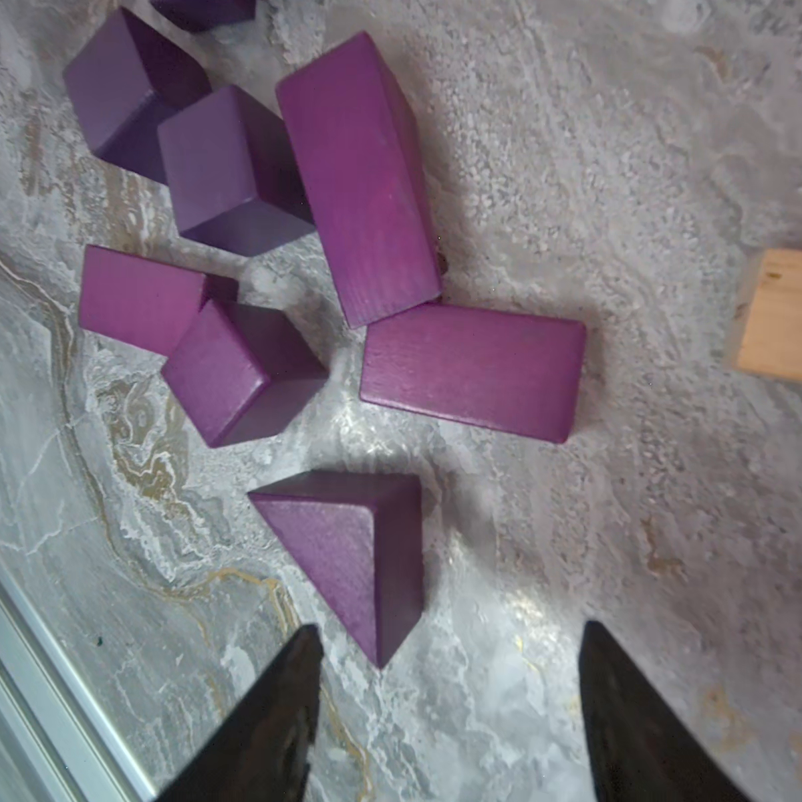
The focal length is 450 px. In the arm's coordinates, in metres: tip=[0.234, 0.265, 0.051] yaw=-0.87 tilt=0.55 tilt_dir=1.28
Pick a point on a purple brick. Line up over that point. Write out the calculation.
Purple brick: at (346, 112)
Going straight down, the gripper lands at: (488, 575)
Gap right in the image ≈ -0.032 m
Gap up in the image ≈ 0.117 m
Image right, in the arm's axes = (cos(yaw), sin(yaw)) = (cos(-0.87), sin(-0.87)) = (0.645, -0.764)
Image up, in the arm's axes = (-sin(yaw), cos(yaw)) = (0.764, 0.645)
Move = gap right × image right + gap up × image up = -0.032 × (0.645, -0.764) + 0.117 × (0.764, 0.645) = (0.069, 0.100) m
New position = tip + move = (0.234, 0.265) + (0.069, 0.100) = (0.303, 0.365) m
Distance to move = √(0.069² + 0.100²) = 0.121 m
Lined up before the move (within 0.02 m)? 0.121 ≥ 0.02, so no
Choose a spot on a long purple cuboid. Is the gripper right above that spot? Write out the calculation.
Long purple cuboid: at (458, 363)
Going straight down, the gripper lands at: (488, 575)
Gap right in the image ≈ -0.005 m
Gap up in the image ≈ 0.058 m
Image right, in the arm's axes = (cos(yaw), sin(yaw)) = (cos(-0.87), sin(-0.87)) = (0.645, -0.764)
Image up, in the arm's axes = (-sin(yaw), cos(yaw)) = (0.764, 0.645)
Move = gap right × image right + gap up × image up = -0.005 × (0.645, -0.764) + 0.058 × (0.764, 0.645) = (0.041, 0.041) m
New position = tip + move = (0.234, 0.265) + (0.041, 0.041) = (0.275, 0.306) m
Distance to move = √(0.041² + 0.041²) = 0.058 m
Lined up (within 0.02 m)? 0.058 ≥ 0.02, so no
